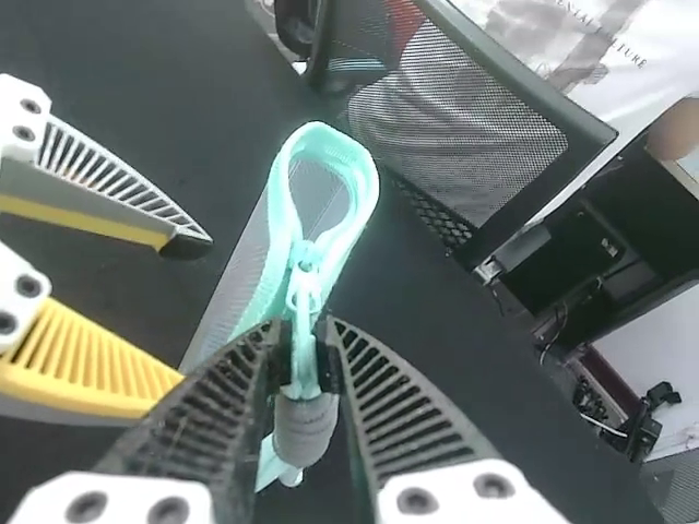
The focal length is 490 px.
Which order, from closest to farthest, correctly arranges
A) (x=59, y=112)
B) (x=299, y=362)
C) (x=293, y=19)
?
(x=299, y=362) → (x=59, y=112) → (x=293, y=19)

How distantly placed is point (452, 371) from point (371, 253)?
126mm

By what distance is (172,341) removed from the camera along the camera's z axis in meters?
0.329

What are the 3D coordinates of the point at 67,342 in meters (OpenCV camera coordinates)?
(-0.072, 0.020, 0.123)

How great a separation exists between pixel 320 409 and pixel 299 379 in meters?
0.014

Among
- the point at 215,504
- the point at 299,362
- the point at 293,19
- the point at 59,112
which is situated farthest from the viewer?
the point at 293,19

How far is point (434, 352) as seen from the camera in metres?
0.423

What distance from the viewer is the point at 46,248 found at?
326mm

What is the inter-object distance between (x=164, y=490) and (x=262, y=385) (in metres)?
0.033

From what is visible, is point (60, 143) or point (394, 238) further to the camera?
point (394, 238)

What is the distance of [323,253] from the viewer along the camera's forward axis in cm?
13.7

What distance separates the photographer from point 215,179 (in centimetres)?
41.8

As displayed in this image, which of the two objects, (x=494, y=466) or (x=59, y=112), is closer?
(x=494, y=466)

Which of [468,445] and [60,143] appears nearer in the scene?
[468,445]

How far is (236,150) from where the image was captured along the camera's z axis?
447 mm

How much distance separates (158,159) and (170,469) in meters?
0.370

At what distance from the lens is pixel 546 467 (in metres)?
0.407

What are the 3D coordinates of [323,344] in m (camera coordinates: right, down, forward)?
(-0.008, 0.019, 0.116)

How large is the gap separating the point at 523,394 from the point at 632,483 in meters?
0.124

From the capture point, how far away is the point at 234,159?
0.440 m

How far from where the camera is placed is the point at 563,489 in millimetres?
402

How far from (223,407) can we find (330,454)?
0.865 feet

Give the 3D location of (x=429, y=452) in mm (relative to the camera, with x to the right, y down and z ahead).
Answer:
(12, 32, 84)
